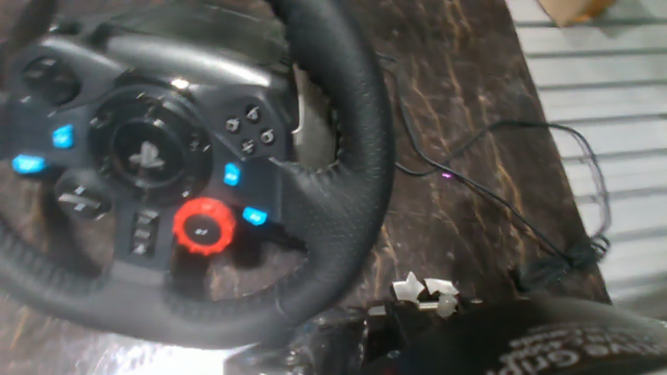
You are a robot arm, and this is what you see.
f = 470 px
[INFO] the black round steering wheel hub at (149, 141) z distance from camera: 0.263 metres.
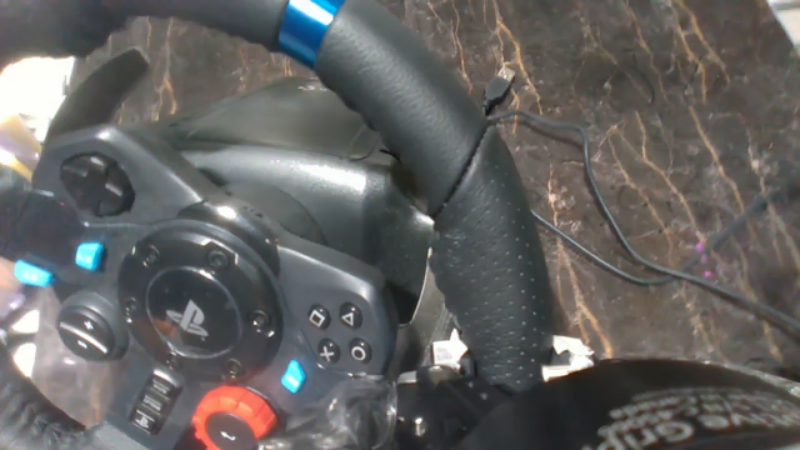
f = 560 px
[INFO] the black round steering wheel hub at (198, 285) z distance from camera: 0.202 metres.
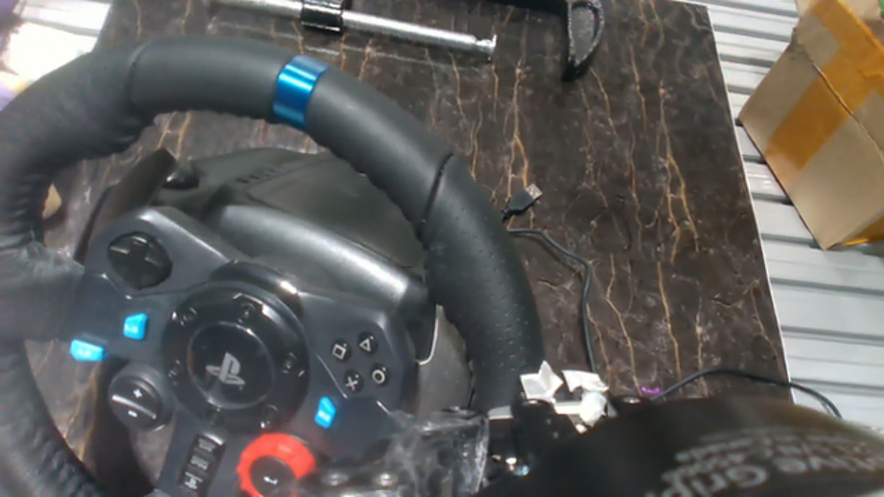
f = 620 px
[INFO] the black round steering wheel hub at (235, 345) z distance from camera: 0.272 metres.
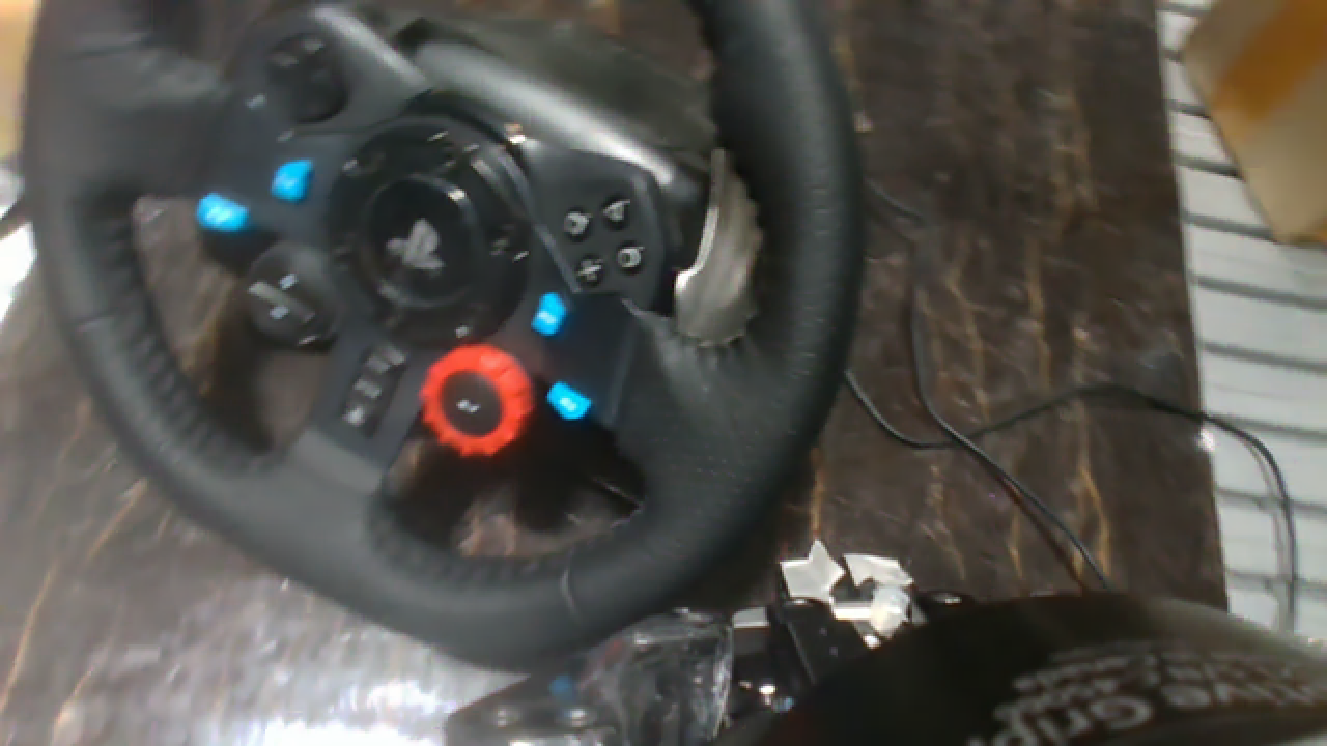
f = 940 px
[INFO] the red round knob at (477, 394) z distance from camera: 0.300 metres.
